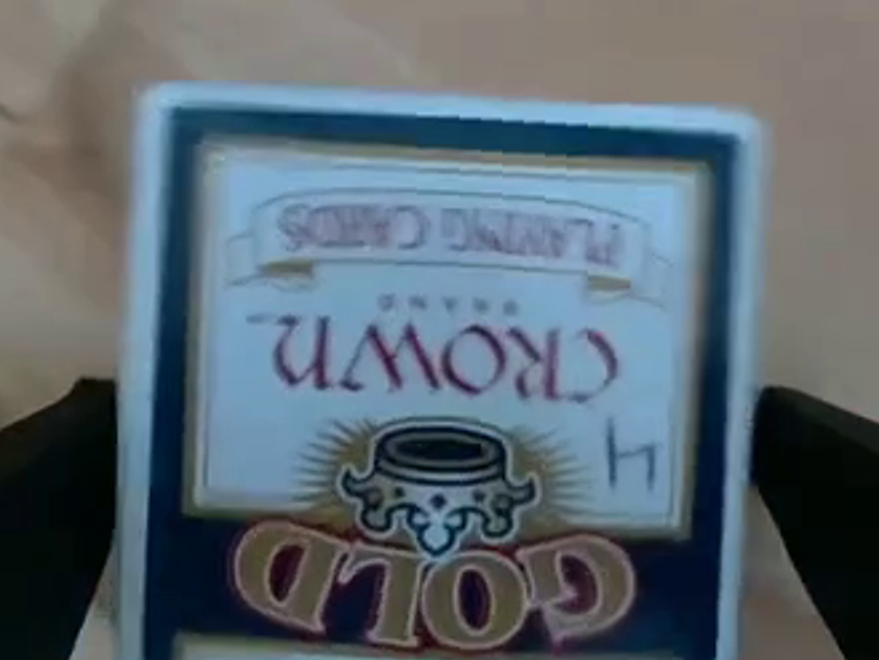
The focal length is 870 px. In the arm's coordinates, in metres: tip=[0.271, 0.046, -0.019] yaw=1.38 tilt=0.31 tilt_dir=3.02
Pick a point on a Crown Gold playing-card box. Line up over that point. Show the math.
Crown Gold playing-card box: at (439, 260)
Spot straight below the gripper: (452, 430)
Error right in the image ≈ -0.003 m
Error up in the image ≈ 0.022 m
Image right, in the arm's axes = (cos(yaw), sin(yaw)) = (cos(1.38), sin(1.38)) = (0.190, 0.982)
Image up, in the arm's axes = (-sin(yaw), cos(yaw)) = (-0.982, 0.190)
Move = error right * image right + error up * image up = -0.003 * (0.190, 0.982) + 0.022 * (-0.982, 0.190) = (-0.022, 0.001) m
Goal = tip + move = (0.271, 0.046) + (-0.022, 0.001) = (0.249, 0.047) m
Distance to move = sqrt((-0.022)^2 + 0.001^2) = 0.022 m
Lined up before moving (within 0.02 m)? 0.022 >= 0.02, so no
